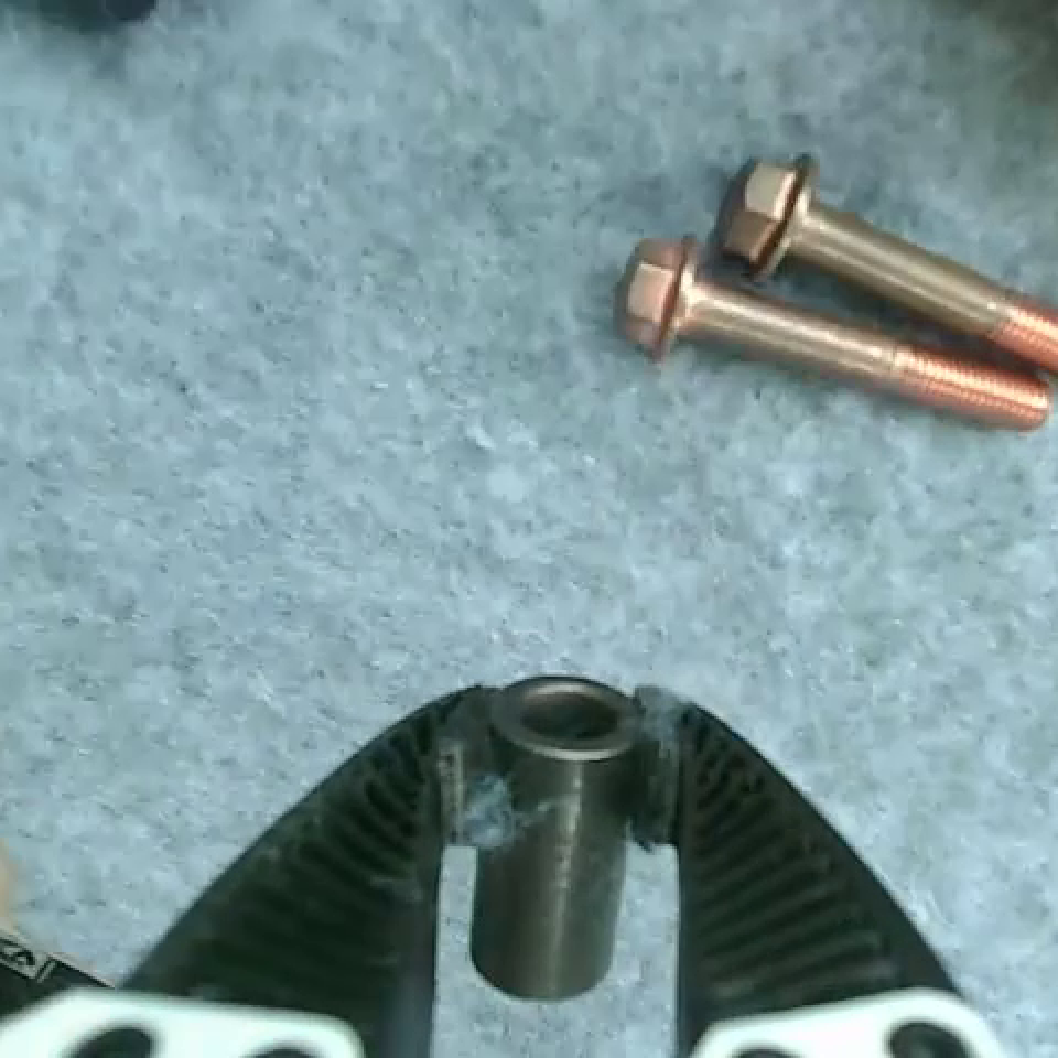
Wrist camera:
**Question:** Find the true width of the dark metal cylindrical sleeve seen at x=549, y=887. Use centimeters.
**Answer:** 1.5 cm

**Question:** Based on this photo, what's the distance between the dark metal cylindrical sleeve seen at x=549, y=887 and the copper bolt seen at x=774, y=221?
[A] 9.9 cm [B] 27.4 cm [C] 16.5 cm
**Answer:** A

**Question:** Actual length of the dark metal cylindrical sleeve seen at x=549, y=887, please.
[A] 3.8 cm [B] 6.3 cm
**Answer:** A

